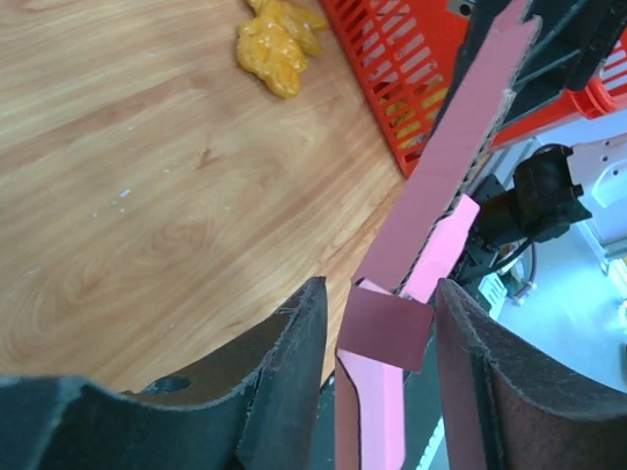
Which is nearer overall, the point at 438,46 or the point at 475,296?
the point at 438,46

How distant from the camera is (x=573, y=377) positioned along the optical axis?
0.07 m

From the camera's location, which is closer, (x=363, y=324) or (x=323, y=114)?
(x=363, y=324)

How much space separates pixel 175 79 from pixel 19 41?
0.11 meters

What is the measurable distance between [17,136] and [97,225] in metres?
0.07

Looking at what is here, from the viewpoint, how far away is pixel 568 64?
0.655ft

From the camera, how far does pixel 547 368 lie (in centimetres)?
7.9

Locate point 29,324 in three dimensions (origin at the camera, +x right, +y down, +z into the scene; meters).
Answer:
(-0.164, 0.052, 0.318)

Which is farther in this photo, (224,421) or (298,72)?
(298,72)

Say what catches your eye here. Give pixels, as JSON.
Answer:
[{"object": "pink cardboard", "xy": [429, 192]}]

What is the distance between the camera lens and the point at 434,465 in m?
0.45

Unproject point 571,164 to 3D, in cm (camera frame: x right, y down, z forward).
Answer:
(27.3, -7.4, 49.6)

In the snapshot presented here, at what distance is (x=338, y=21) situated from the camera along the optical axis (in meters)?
0.56

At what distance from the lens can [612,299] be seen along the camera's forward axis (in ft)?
2.62

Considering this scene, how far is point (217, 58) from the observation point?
466 millimetres

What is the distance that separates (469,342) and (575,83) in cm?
17.3

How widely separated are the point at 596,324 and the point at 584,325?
0.131 feet

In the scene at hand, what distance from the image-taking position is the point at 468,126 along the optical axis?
0.553ft
